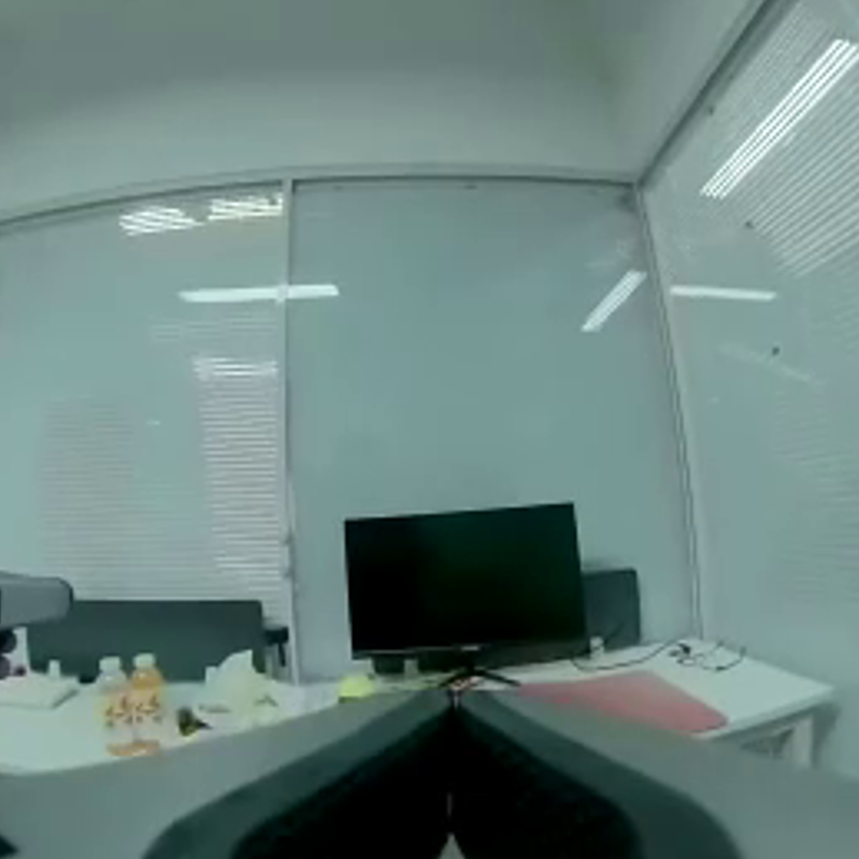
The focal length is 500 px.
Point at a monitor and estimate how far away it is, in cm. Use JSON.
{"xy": [462, 582], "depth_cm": 128.4}
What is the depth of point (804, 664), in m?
1.016
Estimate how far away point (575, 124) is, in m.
1.730
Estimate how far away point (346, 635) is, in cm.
140.5
